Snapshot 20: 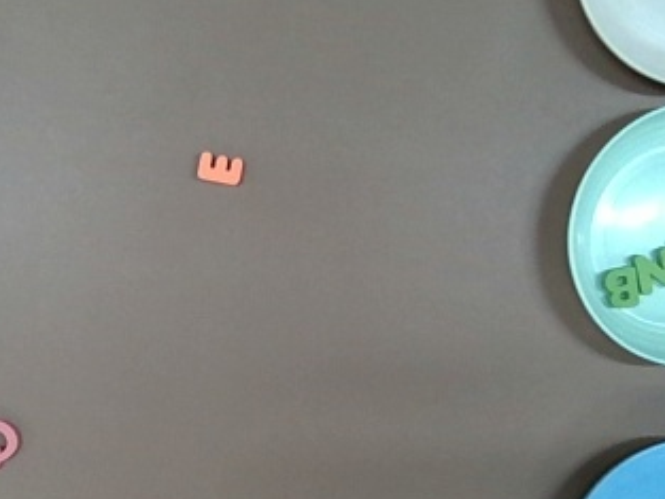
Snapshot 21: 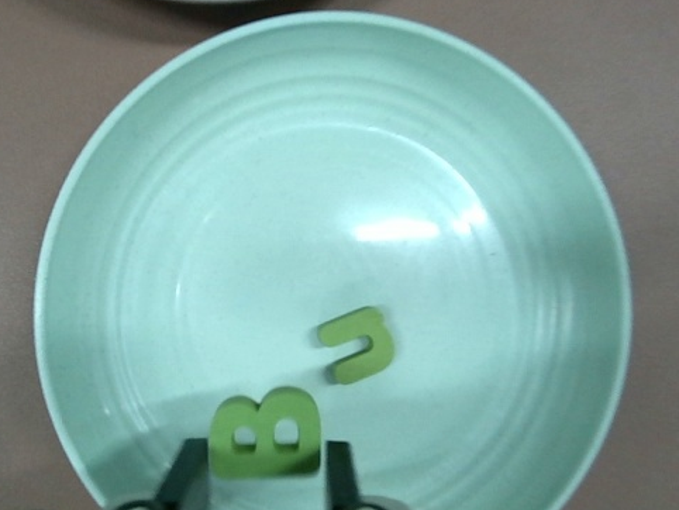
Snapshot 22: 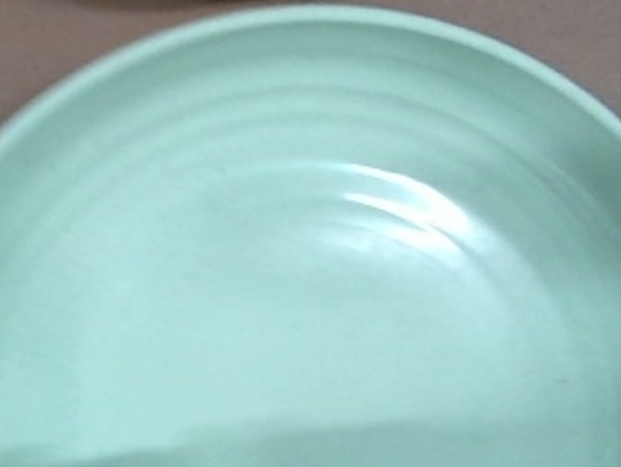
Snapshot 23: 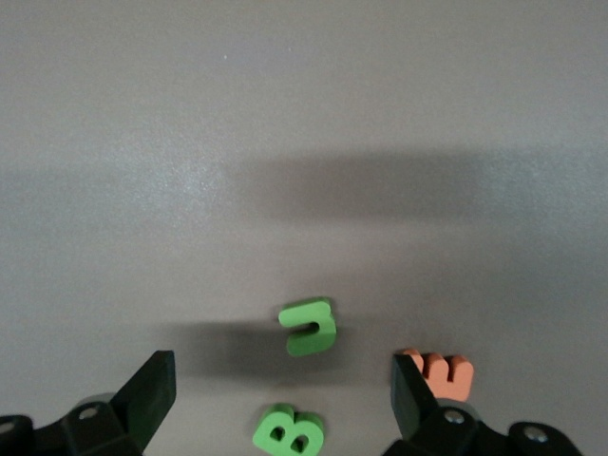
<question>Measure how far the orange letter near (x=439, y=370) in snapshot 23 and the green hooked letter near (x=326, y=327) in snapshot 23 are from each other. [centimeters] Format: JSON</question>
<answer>{"value_cm": 5.7}</answer>
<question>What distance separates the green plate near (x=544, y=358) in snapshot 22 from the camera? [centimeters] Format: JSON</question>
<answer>{"value_cm": 21.5}</answer>
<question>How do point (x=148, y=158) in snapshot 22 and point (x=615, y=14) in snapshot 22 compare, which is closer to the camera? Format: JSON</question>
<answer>{"value": "point (x=148, y=158) in snapshot 22"}</answer>
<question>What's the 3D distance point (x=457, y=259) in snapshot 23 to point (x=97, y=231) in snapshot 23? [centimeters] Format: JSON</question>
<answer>{"value_cm": 16.9}</answer>
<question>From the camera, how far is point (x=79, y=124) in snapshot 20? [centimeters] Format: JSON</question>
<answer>{"value_cm": 60.5}</answer>
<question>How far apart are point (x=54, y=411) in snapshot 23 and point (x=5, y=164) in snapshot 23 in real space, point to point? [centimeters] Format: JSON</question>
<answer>{"value_cm": 12.2}</answer>
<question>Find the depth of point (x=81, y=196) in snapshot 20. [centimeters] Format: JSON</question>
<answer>{"value_cm": 60.5}</answer>
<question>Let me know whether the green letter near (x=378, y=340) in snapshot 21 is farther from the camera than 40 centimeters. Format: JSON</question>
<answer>{"value": false}</answer>
